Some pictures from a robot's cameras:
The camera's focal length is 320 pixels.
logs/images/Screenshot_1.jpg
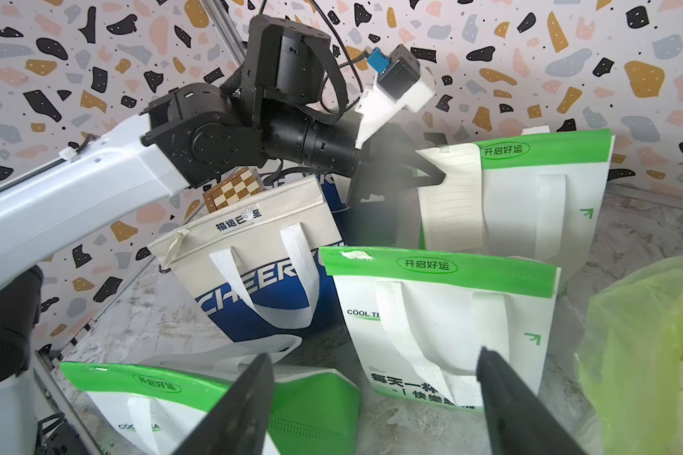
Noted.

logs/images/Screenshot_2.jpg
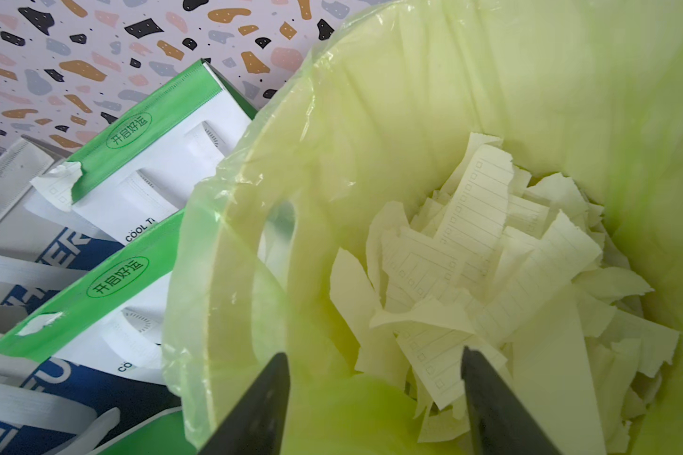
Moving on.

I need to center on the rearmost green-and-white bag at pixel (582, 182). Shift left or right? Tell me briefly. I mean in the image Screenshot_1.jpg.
Should be right.

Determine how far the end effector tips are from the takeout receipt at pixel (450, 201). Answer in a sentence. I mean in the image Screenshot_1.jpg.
I'd put it at 29.8cm.

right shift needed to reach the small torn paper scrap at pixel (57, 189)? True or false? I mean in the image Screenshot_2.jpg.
false

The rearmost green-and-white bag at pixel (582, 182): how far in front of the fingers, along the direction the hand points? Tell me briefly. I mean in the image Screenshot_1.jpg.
The rearmost green-and-white bag at pixel (582, 182): 25.5cm.

